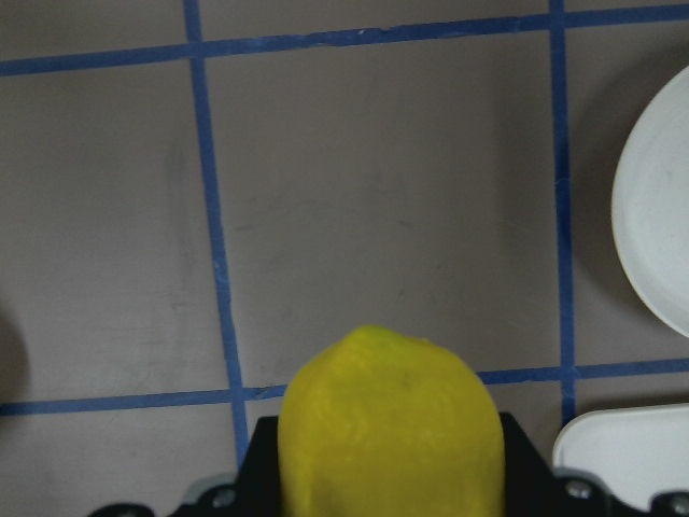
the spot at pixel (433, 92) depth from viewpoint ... 0.33 meters
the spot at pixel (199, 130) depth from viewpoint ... 0.34 meters
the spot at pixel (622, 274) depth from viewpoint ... 0.35 meters
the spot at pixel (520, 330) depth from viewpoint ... 0.35 meters
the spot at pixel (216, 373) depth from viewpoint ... 0.36 meters
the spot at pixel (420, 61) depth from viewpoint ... 0.33 meters
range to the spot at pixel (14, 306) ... 0.36 meters
